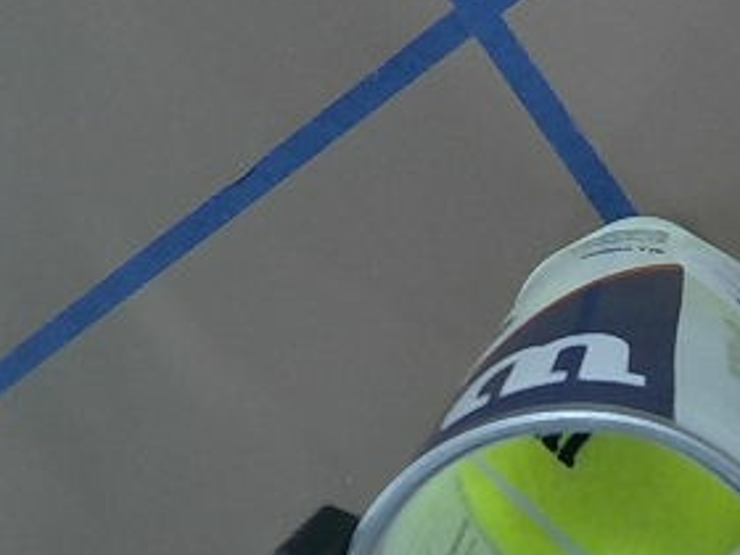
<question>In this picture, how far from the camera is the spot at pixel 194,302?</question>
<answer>416 millimetres or so.</answer>
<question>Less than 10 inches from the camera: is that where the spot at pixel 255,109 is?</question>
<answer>no</answer>
